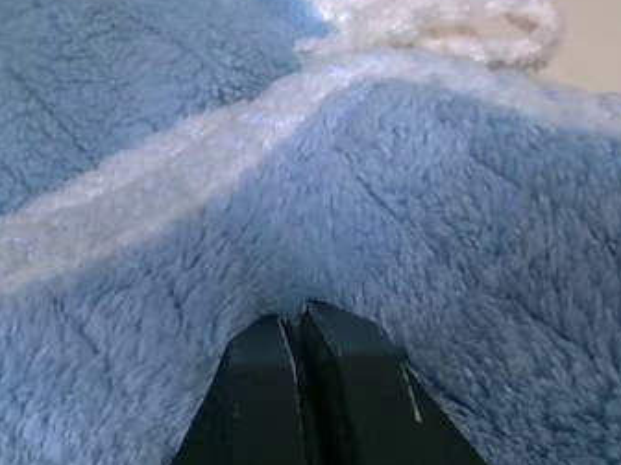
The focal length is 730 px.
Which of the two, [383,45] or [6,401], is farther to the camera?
[383,45]

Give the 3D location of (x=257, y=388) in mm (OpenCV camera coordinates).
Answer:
(-5, 16, 74)

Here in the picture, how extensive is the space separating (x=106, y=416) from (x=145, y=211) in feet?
0.104

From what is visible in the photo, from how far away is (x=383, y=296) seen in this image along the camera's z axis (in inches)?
3.92

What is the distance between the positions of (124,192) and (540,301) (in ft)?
0.192

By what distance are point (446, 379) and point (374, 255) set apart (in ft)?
0.068

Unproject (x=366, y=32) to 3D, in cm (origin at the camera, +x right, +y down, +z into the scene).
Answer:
(0.9, -3.4, 13.0)

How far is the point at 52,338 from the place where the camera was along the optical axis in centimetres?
8.7

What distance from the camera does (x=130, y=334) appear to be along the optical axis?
0.295 feet

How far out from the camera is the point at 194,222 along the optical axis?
0.333ft

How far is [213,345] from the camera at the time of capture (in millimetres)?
92

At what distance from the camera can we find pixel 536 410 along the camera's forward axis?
0.087m

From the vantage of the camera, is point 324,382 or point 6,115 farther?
point 6,115

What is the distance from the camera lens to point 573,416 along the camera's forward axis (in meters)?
0.086

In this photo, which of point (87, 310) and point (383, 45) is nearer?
point (87, 310)

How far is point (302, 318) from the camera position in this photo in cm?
9.4

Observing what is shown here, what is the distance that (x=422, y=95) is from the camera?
0.384ft

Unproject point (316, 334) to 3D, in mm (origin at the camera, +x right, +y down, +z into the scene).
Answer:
(1, 12, 86)

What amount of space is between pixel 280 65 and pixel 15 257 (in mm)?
55

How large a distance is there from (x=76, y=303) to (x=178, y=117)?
0.039m
